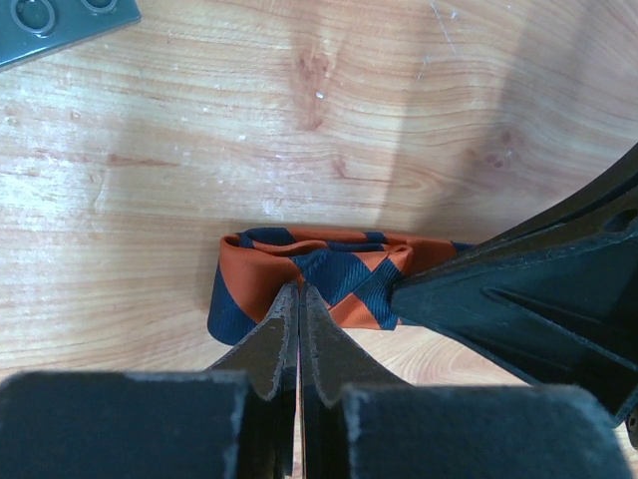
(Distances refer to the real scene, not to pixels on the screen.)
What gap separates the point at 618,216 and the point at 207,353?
0.463 ft

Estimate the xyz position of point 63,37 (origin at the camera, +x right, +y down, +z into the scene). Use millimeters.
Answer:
(-66, -52, 108)

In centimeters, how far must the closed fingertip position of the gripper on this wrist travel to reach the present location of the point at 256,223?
3.0

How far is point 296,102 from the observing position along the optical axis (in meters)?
0.15

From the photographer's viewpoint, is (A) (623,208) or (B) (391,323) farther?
(B) (391,323)

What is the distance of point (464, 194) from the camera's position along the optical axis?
18.7 cm

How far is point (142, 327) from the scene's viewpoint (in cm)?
15.0

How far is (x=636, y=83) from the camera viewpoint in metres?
0.21

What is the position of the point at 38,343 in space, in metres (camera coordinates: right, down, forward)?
(-0.093, 0.034, 0.138)

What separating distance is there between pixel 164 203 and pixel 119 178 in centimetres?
1.6

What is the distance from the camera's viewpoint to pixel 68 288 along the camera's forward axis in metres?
0.14

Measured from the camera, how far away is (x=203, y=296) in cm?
15.5

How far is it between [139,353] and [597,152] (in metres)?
0.22

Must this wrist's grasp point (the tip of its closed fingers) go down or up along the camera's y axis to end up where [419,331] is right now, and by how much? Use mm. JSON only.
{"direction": "down", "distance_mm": 24}

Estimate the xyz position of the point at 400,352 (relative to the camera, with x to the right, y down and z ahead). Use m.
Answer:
(0.038, 0.053, 0.202)

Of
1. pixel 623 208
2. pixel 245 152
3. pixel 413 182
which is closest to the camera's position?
pixel 623 208

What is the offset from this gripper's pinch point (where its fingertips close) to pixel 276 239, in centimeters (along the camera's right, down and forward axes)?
(-0.8, -1.9, 0.4)

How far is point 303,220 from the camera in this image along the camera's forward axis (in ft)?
0.53

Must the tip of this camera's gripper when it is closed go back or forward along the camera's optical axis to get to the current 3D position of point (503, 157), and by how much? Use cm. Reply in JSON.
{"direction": "forward", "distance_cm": 4.0}

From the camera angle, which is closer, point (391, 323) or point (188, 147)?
point (188, 147)

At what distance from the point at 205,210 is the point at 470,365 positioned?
6.27 inches

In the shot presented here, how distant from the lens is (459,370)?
0.22 metres

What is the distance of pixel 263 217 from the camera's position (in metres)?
0.15

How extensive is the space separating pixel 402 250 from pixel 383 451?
5.56 inches

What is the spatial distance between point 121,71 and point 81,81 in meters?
0.01

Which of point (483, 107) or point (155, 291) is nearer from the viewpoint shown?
point (155, 291)

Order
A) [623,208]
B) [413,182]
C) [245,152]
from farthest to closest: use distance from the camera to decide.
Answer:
[413,182] > [245,152] > [623,208]
